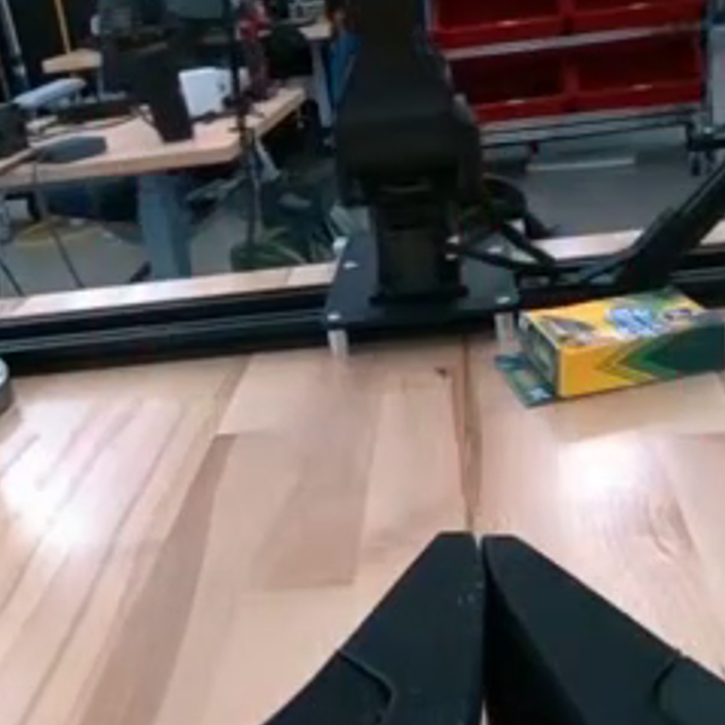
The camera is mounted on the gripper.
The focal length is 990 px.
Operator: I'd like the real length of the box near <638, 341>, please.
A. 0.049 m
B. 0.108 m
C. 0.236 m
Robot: B
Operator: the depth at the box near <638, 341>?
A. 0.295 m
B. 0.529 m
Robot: B
